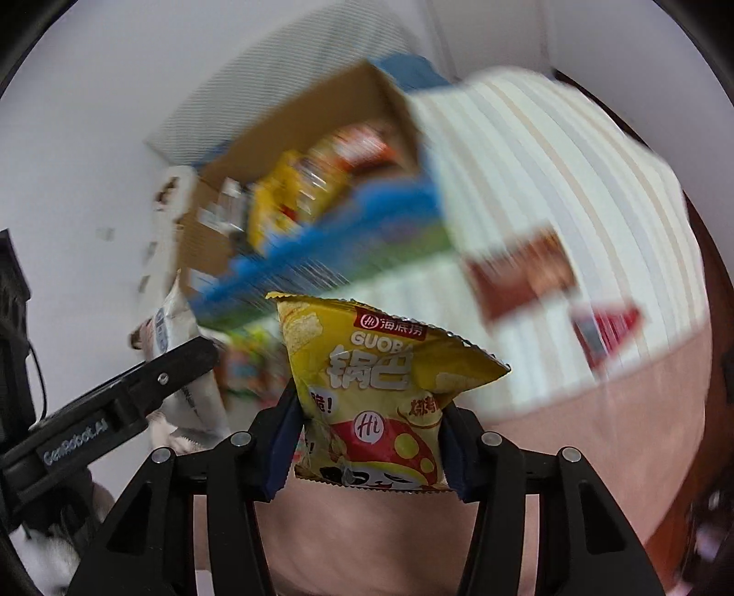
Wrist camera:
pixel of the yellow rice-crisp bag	(367,381)
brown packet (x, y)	(523,275)
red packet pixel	(605,330)
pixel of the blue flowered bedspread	blue flowered bedspread not found
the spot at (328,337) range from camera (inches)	3.7
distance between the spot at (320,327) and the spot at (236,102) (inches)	64.9
